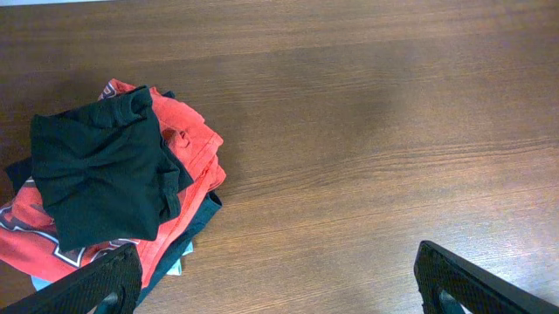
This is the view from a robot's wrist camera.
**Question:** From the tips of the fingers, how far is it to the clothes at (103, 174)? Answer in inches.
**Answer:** 11.7 inches.

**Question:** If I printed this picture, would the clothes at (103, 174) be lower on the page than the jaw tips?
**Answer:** No.

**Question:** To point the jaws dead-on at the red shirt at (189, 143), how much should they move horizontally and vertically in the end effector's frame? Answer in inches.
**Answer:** Left: 4.7 inches, then down: 2.9 inches.

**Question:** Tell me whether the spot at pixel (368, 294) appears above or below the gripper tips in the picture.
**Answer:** Below.

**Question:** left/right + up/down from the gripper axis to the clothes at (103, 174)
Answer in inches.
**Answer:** Left: 7.8 inches, then down: 3.3 inches.

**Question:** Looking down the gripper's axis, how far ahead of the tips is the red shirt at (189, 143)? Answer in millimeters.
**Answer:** 270 millimeters.

